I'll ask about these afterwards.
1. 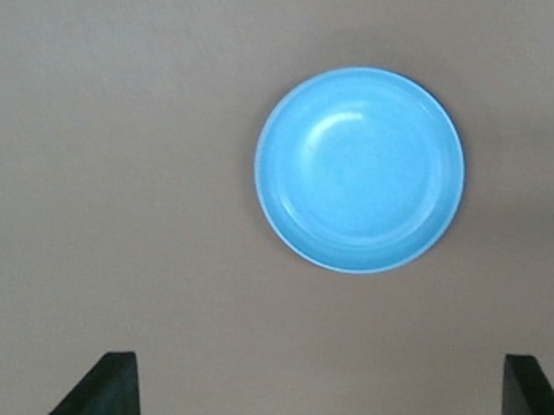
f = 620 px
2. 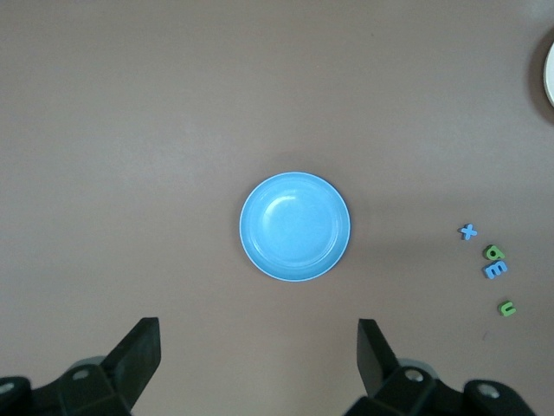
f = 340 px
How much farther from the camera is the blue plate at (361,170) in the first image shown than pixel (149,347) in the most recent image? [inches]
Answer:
18.5 inches.
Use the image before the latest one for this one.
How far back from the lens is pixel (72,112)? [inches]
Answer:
25.1 inches.
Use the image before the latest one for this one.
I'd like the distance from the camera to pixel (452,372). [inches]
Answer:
25.3 inches.
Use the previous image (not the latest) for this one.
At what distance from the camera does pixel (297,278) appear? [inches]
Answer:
25.3 inches.
